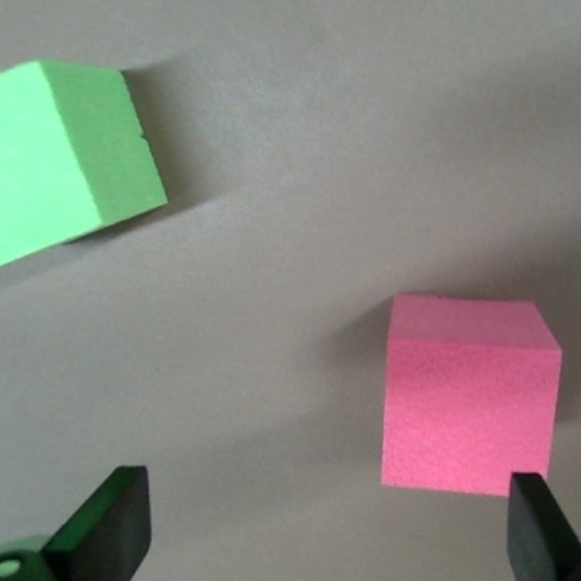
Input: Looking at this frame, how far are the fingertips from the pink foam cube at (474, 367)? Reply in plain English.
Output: 75 millimetres.
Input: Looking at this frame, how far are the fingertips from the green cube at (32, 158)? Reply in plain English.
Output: 153 millimetres.
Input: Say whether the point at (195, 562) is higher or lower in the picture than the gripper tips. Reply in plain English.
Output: The point at (195, 562) is lower in the picture.
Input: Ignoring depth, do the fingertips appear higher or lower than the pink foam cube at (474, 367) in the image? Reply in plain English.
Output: In the image, the fingertips appear lower than the pink foam cube at (474, 367).
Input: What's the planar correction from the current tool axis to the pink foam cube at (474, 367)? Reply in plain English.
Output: Move 47 millimetres to the right and 24 millimetres up.
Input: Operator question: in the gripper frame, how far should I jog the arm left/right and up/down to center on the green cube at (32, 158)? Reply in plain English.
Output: Aligning the claw with the green cube at (32, 158) in the end effector's frame takes 105 millimetres to the left and 97 millimetres up.
